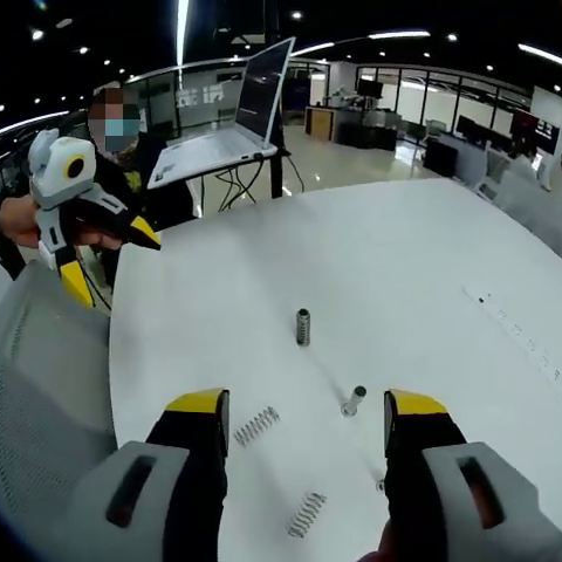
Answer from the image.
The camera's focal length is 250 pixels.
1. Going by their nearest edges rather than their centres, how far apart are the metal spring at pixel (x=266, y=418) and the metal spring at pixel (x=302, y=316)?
88 mm
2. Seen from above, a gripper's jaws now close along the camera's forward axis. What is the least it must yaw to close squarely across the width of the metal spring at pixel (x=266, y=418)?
41°
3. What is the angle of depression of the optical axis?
43°
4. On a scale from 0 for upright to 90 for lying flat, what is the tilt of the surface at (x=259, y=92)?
12°
